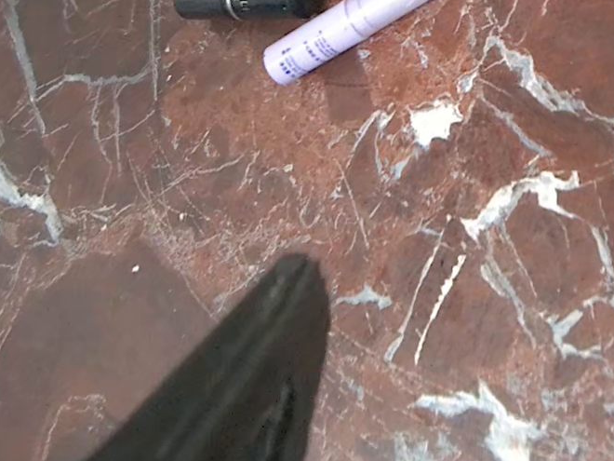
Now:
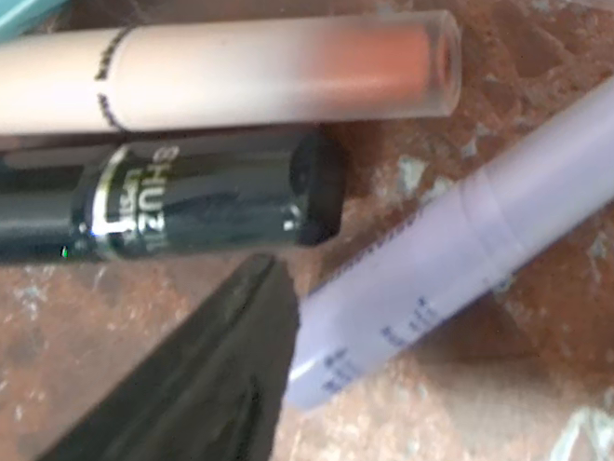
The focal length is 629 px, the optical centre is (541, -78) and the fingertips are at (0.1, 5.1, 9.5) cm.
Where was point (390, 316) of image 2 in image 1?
[310, 45]
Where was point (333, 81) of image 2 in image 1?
out of view
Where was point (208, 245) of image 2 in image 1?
[261, 11]
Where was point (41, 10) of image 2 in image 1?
out of view
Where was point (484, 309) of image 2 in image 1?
[353, 62]
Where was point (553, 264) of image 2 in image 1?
[385, 47]
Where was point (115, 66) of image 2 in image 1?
out of view
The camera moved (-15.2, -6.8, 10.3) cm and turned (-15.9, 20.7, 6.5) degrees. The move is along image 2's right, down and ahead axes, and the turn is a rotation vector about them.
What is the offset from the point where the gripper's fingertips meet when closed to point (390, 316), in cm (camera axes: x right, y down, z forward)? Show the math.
Match in image 1: (310, 45)
Lens distortion: small
With the camera's turn undone = (310, 45) rotated by (15.9, -20.7, -6.5) degrees = (17, -80)
Parallax in y = -80 - 316 = -396 px
Pixels from centre = -80 - (-78) = -2 px
Depth = (focal length * move down - pixels from centre * move ahead) / parallax = (629 * (-6.8) - (-2) * 10.3) / (-396) = (-4277.2 - (-20.6)) / (-396) = -4256.6 / (-396) = 10.7 cm
Right of the camera: about -2.6 cm
Down from the camera: about 6.2 cm
Offset = (right, down, depth) - fingertips = (-2.6, 6.2, 10.7) - (0.1, 5.1, 9.5) = (-2.7, 1.1, 1.2) cm
Between the fingers? maybe
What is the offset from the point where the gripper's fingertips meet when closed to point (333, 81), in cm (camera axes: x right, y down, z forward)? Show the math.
Match in image 1: out of view, so can't triangulate
Depth: about 11.6 cm
Right of the camera: about -3.8 cm
Down from the camera: about 2.7 cm
Offset = (right, down, depth) - fingertips = (-3.8, 2.7, 11.6) - (0.1, 5.1, 9.5) = (-3.9, -2.4, 2.1) cm
Between the fingers? no
